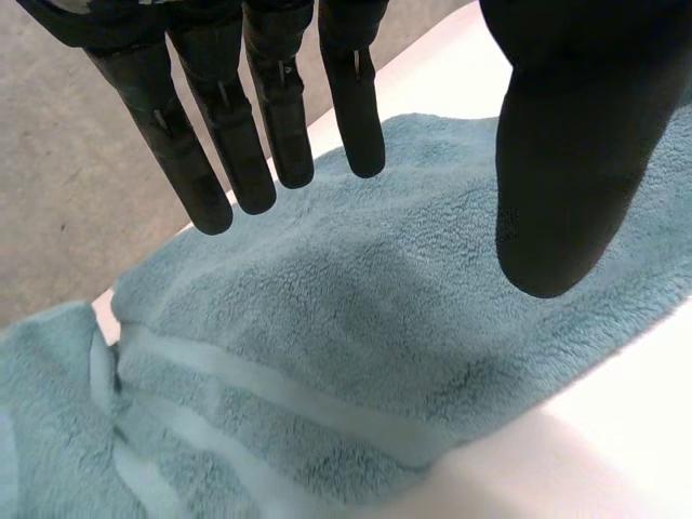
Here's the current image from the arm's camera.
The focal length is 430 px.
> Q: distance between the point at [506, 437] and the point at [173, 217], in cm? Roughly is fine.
Best guess: 60 centimeters.
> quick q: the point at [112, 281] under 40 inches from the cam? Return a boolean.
True
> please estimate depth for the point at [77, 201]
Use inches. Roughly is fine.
Around 22 inches.
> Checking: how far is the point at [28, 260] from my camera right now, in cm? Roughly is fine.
Roughly 55 centimeters.
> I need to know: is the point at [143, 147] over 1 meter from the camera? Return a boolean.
False
